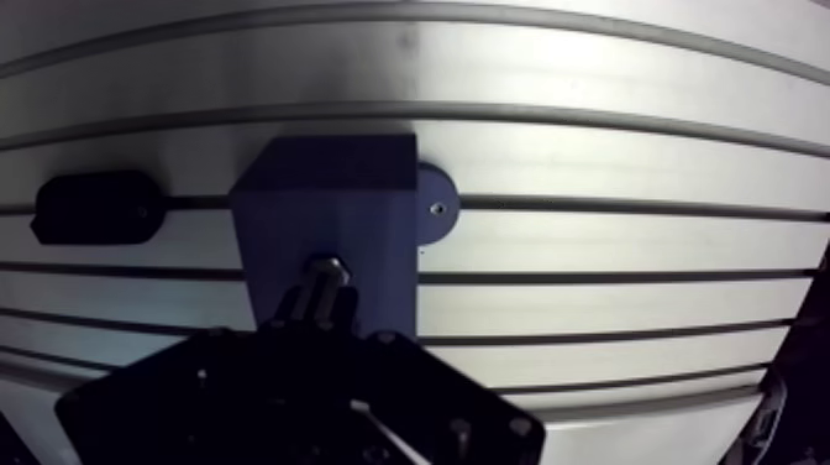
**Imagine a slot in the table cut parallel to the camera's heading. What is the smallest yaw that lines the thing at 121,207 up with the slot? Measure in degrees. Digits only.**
88

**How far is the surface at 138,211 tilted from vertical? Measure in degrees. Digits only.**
81

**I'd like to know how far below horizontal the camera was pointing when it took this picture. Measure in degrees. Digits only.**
61

